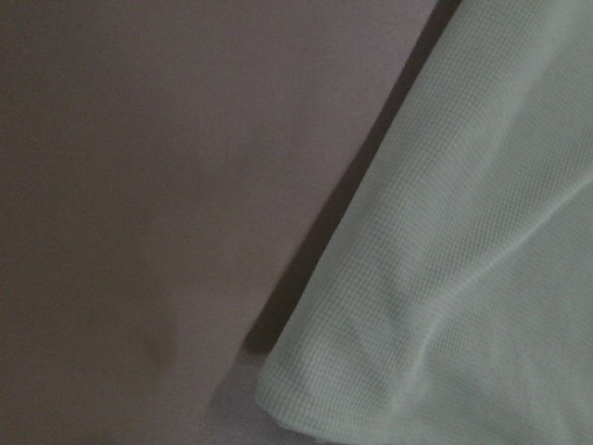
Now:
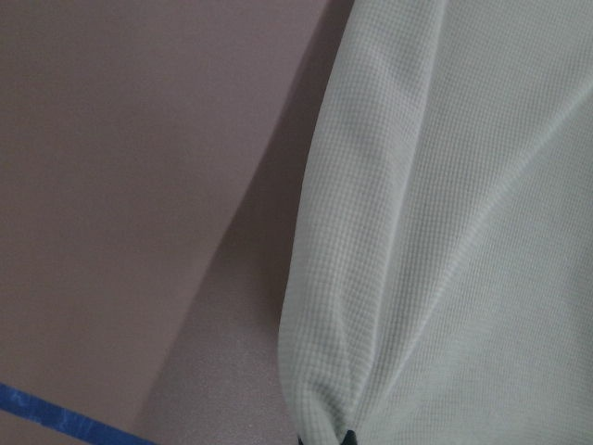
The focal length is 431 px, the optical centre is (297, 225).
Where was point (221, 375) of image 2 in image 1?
out of view
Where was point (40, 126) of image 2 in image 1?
[64, 260]
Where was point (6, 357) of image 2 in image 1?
out of view
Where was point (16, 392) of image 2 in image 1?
out of view
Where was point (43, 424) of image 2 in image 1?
out of view
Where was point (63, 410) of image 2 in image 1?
out of view
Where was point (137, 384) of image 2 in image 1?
out of view
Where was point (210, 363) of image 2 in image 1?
out of view
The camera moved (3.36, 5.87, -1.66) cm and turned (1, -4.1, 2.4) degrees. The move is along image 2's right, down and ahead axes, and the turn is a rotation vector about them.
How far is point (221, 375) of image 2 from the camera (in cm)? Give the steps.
In image 1: out of view, so can't triangulate
Depth ≈ 19.6 cm
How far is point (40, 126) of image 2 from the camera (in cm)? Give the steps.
In image 1: (64, 260)
Lens distortion: small
With the camera's turn undone = (64, 260) rotated by (-1, 4.1, -2.4) degrees = (104, 275)
Disparity in y = 275 - 126 = 149 px
Pixels from centre = 275 - 225 = 50 px
Depth = (focal length * move down - pixels from centre * move ahead) / disparity = (431 * 5.87 - 50 * (-1.66)) / 149 = (2529.97 - (-83)) / 149 = 2612.97 / 149 = 17.5 cm
